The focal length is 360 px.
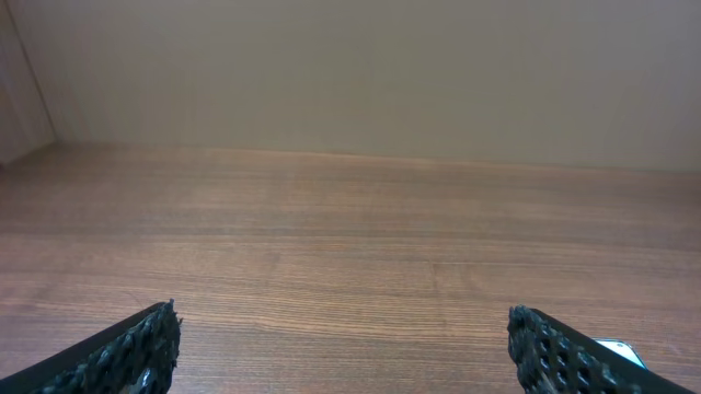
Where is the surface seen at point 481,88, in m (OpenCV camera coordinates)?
(0.208, -0.177, 0.567)

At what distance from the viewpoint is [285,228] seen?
1.411 feet

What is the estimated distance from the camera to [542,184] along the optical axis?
56.2 centimetres

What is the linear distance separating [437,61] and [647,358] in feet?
1.460

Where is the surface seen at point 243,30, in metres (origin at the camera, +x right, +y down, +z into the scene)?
(-0.164, -0.256, 0.537)

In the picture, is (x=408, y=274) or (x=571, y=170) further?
(x=571, y=170)

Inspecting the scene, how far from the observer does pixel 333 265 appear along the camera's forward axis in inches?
14.78

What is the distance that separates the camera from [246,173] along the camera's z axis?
55.2 cm

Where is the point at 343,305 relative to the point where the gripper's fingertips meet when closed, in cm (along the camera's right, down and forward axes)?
(-0.6, 6.5, 23.2)

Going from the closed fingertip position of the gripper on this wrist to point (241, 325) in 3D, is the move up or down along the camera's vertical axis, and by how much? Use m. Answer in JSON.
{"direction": "down", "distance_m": 0.075}

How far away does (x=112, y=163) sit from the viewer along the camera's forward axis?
56.5 cm

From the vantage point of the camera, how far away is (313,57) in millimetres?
553

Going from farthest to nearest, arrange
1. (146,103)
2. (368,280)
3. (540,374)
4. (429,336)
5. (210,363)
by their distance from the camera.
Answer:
(146,103) > (368,280) > (429,336) > (210,363) > (540,374)

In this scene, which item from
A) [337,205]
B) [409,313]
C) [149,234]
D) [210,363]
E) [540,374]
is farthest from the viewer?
[337,205]

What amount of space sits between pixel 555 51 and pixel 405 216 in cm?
35.1

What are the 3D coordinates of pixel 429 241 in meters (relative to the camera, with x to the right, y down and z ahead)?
(0.093, 0.051, 0.420)

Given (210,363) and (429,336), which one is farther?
(429,336)

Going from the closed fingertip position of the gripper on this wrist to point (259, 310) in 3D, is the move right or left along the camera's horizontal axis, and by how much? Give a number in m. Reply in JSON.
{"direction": "left", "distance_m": 0.082}

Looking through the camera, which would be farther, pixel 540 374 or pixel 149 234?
pixel 149 234

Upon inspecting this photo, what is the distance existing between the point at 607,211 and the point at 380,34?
415mm

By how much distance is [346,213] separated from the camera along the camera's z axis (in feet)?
1.518

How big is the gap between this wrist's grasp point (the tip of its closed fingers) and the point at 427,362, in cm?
21.6

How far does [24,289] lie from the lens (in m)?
0.327

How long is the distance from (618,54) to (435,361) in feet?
1.800

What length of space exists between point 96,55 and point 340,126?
0.406 m

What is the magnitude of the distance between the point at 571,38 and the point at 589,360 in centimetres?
60.1

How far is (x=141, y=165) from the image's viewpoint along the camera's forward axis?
56.1cm
